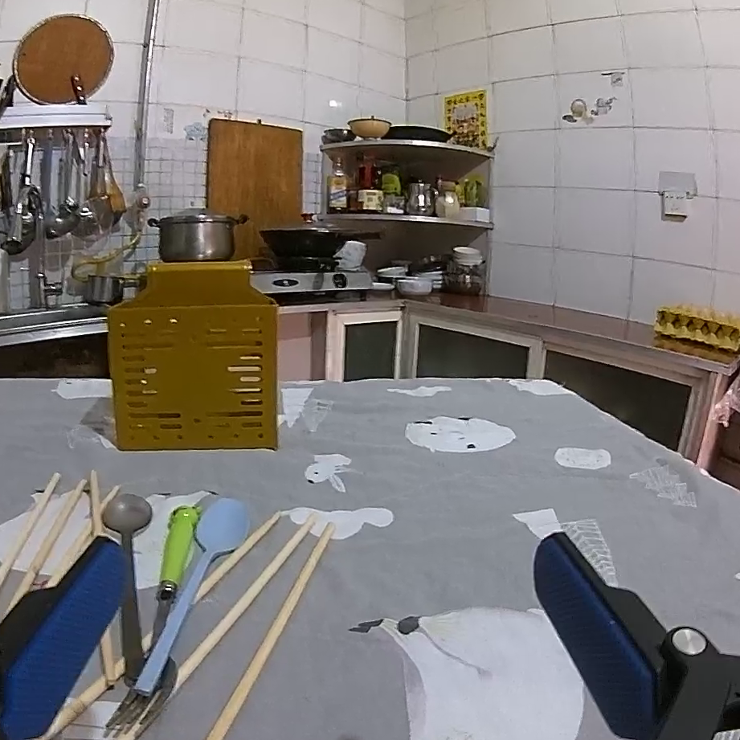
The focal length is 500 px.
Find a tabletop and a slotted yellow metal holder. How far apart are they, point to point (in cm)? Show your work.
Tabletop: pixel (447, 507), depth ≈ 35.6 cm
Slotted yellow metal holder: pixel (194, 378), depth ≈ 43.0 cm
Offset in the image plane ≈ 22.9 cm
Depth offset = 43.0 - 35.6 = 7.4 cm
Total distance = √(offset in the image plane² + depth offset²) = √(22.9² + 7.4²) = 24.1 cm
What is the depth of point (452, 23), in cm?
189.6
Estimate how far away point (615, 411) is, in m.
1.19
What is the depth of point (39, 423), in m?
0.47
